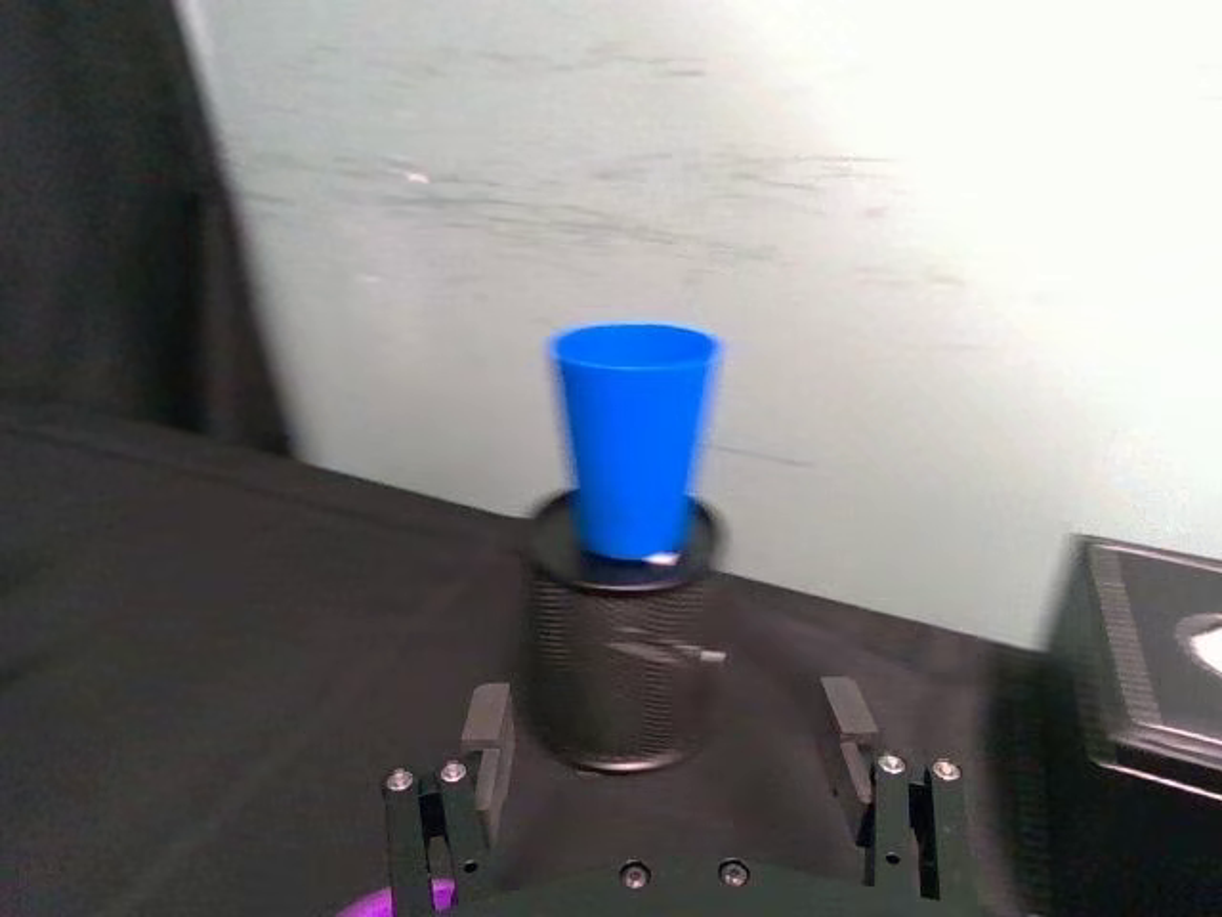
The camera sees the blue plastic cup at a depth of 259 mm.
